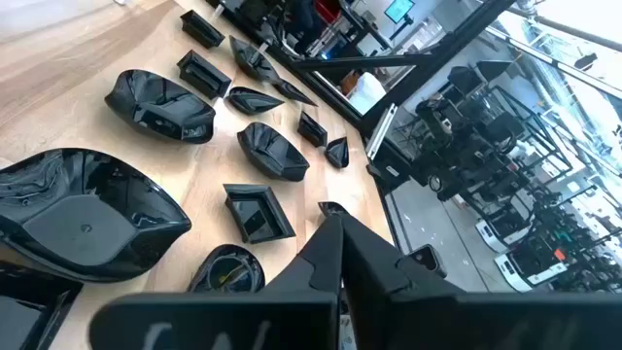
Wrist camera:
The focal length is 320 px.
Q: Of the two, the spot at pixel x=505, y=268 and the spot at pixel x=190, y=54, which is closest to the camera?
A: The nearer one is the spot at pixel x=190, y=54.
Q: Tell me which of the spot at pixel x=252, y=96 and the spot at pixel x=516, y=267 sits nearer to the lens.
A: I'd say the spot at pixel x=252, y=96.
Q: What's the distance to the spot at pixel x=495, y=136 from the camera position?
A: Looks like 3.20 meters.
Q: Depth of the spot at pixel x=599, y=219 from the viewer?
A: 3.27 meters, roughly.
